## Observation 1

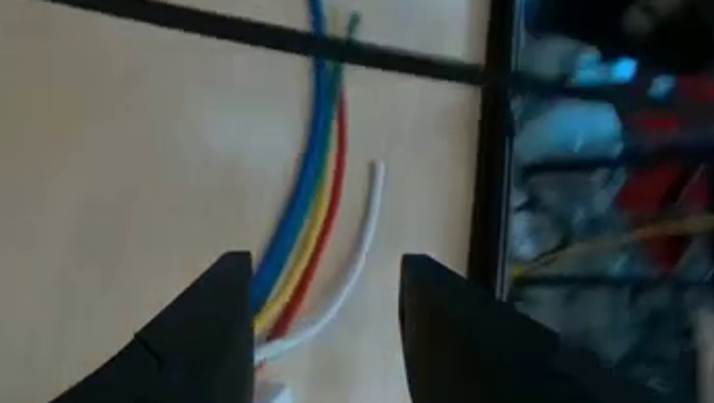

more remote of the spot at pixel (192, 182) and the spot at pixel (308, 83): The spot at pixel (308, 83)
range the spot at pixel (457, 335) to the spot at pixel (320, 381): 21.9 cm
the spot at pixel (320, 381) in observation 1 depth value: 28.8 cm
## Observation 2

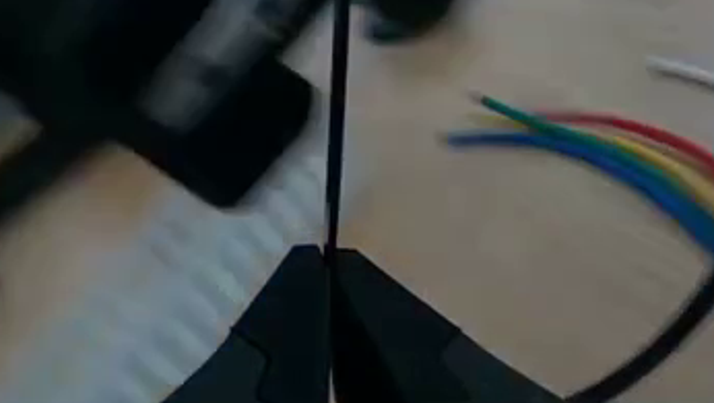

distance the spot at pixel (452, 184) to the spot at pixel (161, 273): 14.2 cm
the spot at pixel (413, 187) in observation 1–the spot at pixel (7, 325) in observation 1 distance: 27.5 cm
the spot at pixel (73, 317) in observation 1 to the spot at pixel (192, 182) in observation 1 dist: 6.3 cm
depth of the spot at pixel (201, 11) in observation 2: 14.9 cm
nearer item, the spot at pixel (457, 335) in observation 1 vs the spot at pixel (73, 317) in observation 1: The spot at pixel (457, 335) in observation 1
